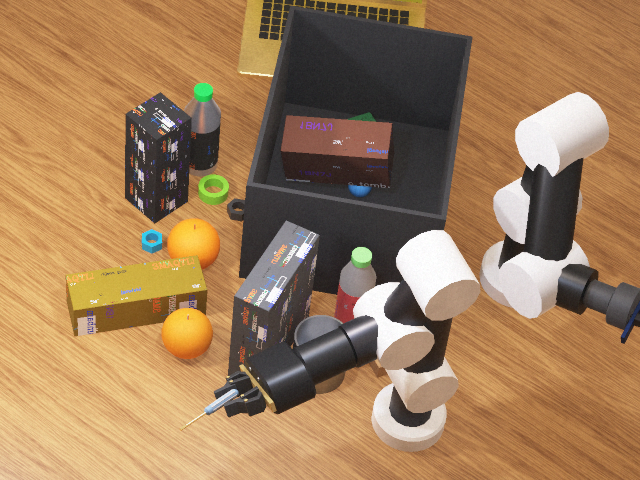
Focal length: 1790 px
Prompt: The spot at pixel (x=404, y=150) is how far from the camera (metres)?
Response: Approx. 3.02 m

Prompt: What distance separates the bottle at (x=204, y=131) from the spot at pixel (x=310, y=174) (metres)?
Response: Approx. 0.19 m

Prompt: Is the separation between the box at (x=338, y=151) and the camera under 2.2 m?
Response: No

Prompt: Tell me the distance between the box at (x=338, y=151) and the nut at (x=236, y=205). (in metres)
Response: Approx. 0.20 m

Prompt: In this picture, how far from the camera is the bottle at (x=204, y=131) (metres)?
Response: Approx. 2.86 m

